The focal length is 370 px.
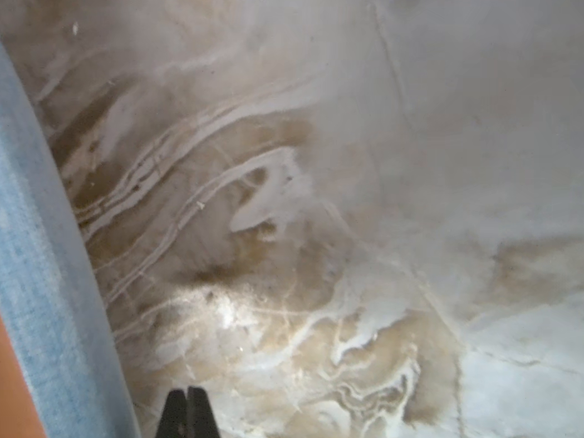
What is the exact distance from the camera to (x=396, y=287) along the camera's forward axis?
139mm

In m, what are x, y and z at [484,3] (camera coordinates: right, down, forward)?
(0.049, -0.054, 0.116)

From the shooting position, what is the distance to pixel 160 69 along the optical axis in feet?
0.337

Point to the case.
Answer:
(8, 211)

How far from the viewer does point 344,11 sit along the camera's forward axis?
4.28 inches

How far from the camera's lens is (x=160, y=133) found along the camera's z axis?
0.355 feet

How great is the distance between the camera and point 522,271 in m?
0.145

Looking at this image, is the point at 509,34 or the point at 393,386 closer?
the point at 509,34

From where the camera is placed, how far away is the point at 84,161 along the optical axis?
0.106m

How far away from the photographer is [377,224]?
0.131 meters

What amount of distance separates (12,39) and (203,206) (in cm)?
7.5

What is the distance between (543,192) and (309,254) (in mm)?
70

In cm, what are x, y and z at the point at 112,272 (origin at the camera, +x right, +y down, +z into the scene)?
(-6.1, 1.7, 11.9)

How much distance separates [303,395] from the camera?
0.148 meters

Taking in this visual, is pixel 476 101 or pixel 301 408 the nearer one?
pixel 476 101

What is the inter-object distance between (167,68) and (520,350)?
0.145 metres

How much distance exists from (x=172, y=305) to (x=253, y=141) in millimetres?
60

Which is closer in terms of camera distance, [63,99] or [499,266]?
[63,99]
